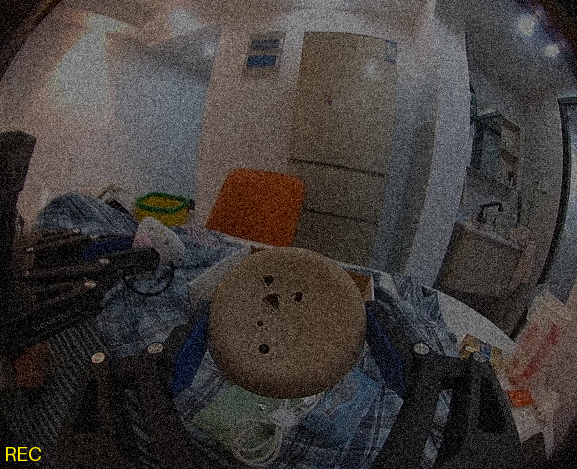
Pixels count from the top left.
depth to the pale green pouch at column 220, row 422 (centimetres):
13
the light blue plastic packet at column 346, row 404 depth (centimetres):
15
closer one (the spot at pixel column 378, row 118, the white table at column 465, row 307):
white table at column 465, row 307
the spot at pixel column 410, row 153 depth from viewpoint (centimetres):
133
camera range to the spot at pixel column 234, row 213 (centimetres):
70
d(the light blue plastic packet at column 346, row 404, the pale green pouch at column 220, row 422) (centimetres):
11
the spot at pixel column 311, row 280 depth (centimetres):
11
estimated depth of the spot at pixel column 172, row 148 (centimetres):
266
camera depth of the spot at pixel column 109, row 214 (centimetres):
28
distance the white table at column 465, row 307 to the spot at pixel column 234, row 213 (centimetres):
71
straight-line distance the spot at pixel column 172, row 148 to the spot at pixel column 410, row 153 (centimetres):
296
